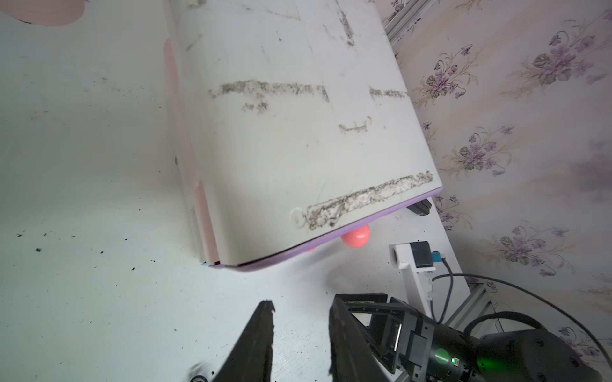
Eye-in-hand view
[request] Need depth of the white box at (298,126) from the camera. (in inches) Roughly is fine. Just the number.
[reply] 5
